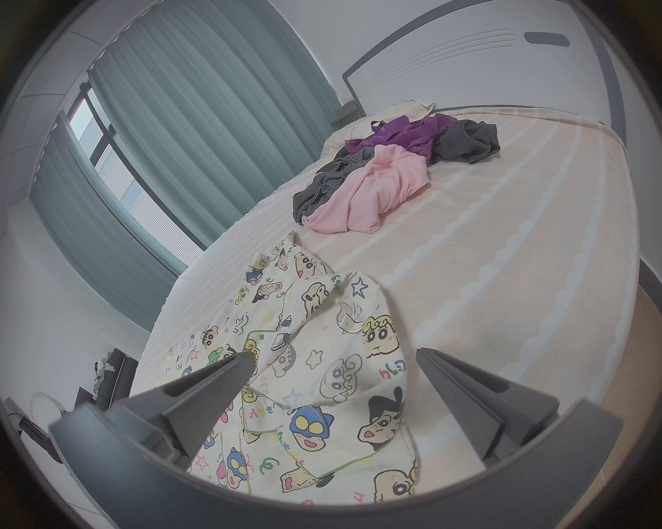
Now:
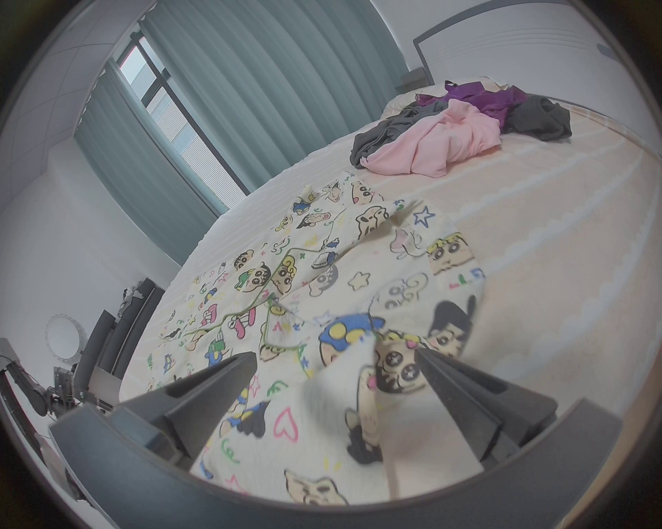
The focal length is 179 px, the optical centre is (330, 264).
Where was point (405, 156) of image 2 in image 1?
[340, 216]
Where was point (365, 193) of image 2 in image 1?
[308, 265]
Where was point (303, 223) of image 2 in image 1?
[258, 296]
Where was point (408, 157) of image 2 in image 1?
[343, 216]
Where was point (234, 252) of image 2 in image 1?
[200, 325]
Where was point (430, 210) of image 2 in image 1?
[364, 281]
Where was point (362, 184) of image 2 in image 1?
[304, 254]
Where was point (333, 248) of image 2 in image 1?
[287, 328]
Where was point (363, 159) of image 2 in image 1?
[304, 218]
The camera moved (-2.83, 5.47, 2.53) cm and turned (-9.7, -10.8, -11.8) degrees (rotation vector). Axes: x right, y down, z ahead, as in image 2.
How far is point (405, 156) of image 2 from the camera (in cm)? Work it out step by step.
Same point in image 1: (340, 216)
Lens distortion: too large to triangulate
Estimated depth ≈ 25.6 cm
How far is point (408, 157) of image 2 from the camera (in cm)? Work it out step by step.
Same point in image 1: (343, 216)
Lens distortion: too large to triangulate
Estimated depth ≈ 25.3 cm
